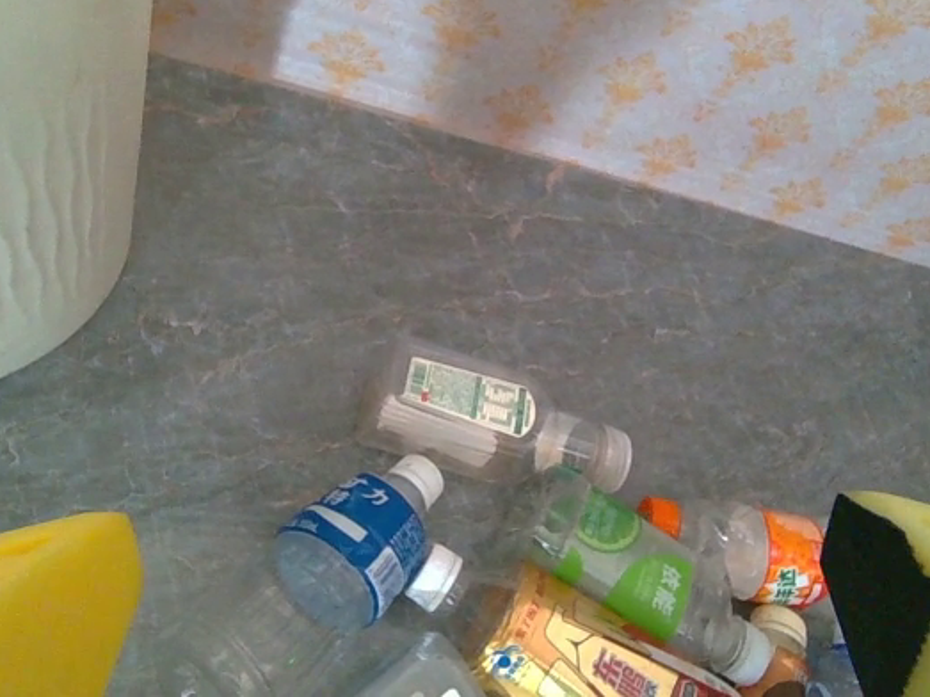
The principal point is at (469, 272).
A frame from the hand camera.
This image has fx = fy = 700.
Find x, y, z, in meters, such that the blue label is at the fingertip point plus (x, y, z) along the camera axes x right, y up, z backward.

-0.051, -0.084, -0.240

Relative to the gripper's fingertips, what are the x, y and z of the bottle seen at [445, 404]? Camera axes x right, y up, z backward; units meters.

-0.014, -0.038, -0.290

